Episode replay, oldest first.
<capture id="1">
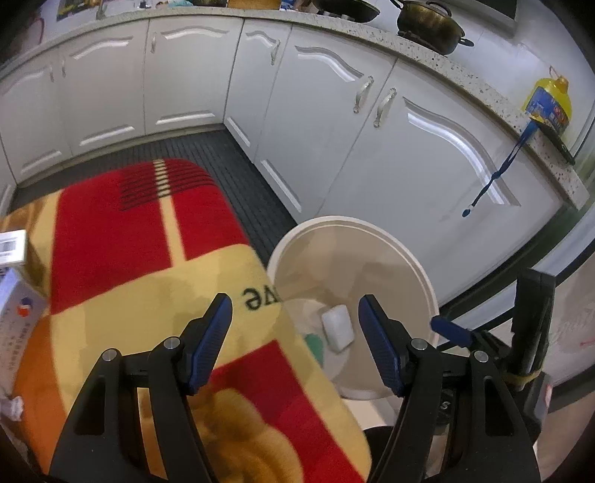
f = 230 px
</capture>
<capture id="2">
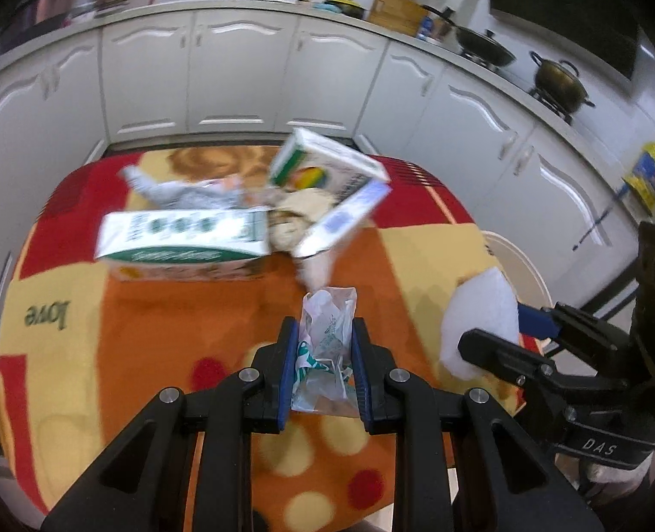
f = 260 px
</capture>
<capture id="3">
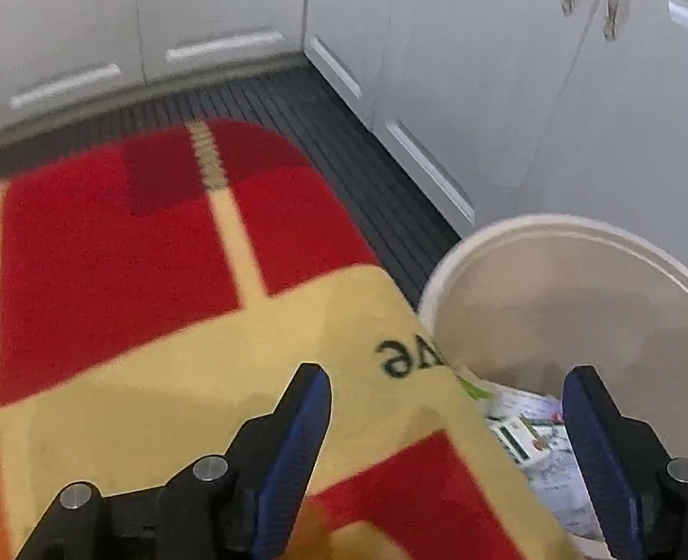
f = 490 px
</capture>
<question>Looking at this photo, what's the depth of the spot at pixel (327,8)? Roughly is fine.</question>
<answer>111 cm</answer>
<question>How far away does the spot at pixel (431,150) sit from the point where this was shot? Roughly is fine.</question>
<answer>88 cm</answer>
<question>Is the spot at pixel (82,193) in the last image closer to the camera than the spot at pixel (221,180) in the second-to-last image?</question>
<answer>Nope</answer>
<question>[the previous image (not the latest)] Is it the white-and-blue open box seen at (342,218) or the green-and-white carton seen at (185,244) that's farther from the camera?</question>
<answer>The white-and-blue open box</answer>
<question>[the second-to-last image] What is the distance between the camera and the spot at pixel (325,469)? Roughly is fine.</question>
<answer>13 cm</answer>
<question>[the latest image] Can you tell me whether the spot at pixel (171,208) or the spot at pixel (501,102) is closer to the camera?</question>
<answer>The spot at pixel (171,208)</answer>
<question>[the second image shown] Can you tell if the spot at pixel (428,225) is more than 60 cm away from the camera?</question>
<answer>Nope</answer>
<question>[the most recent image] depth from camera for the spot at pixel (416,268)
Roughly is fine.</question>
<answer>89 cm</answer>
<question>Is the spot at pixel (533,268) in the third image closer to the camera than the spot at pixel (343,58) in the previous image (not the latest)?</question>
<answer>Yep</answer>
